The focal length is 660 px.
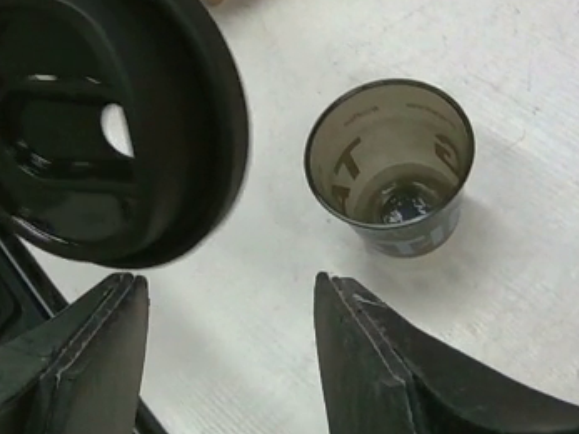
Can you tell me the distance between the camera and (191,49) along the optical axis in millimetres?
142

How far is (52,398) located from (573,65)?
435mm

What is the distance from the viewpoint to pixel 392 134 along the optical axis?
1.330ft

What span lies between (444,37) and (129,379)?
1.321 ft

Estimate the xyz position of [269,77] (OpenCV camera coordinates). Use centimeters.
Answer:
(-1.6, -10.8, 50.5)

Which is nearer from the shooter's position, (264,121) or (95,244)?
(95,244)

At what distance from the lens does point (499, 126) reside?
0.44m

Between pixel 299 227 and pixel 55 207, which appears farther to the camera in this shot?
pixel 299 227

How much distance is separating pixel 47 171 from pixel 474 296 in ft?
0.99

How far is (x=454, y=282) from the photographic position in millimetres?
409

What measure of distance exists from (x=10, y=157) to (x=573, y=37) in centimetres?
40.0

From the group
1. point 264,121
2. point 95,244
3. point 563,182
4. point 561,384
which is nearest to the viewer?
point 95,244

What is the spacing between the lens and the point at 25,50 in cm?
14.6

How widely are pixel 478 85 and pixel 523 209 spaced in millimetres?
94

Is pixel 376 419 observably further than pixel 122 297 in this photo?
No

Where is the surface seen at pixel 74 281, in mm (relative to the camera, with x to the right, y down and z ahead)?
(-163, 49, 489)

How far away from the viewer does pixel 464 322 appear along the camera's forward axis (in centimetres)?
39.9

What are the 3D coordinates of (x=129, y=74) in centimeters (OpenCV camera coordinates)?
(-3.3, -2.9, 13.1)

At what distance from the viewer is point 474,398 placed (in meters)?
0.08

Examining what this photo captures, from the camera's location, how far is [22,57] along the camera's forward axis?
0.15 meters

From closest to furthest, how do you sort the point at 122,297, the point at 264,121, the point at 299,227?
the point at 122,297 → the point at 299,227 → the point at 264,121

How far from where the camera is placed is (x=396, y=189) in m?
0.44
